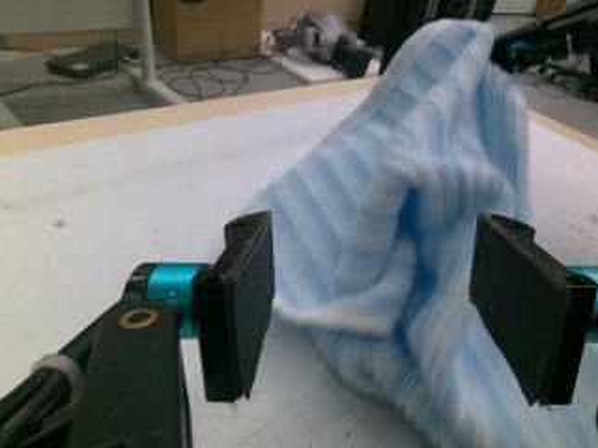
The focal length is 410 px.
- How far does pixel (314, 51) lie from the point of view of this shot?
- About 238.3 cm.
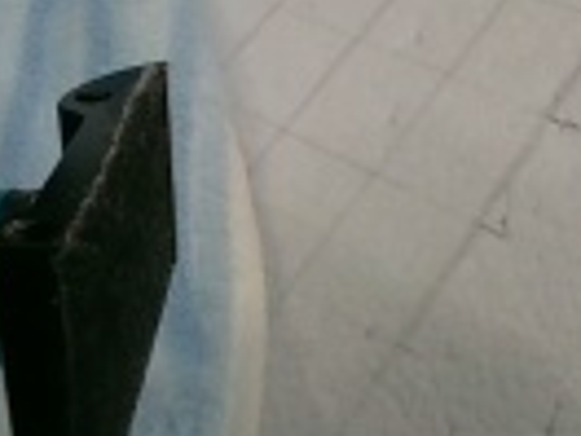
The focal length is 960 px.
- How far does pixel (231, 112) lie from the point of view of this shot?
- About 17.4 cm.
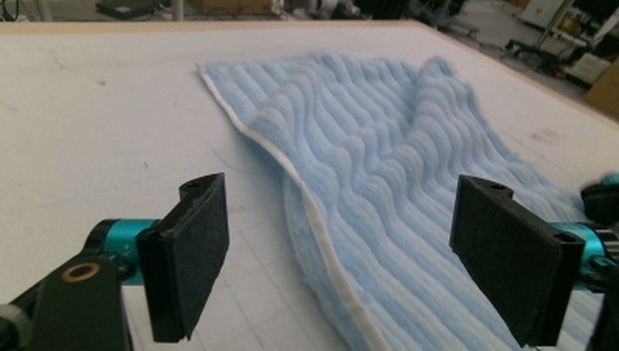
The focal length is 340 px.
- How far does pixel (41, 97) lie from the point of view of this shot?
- About 22.6 cm.
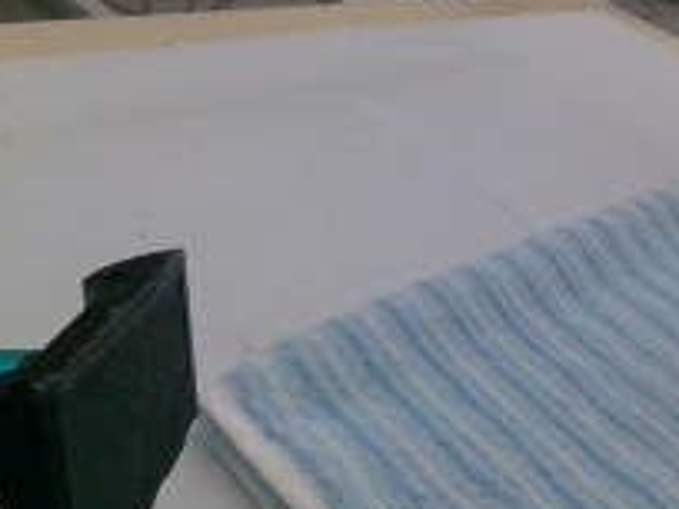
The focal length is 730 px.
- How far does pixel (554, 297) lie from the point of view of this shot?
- About 27.2 cm.
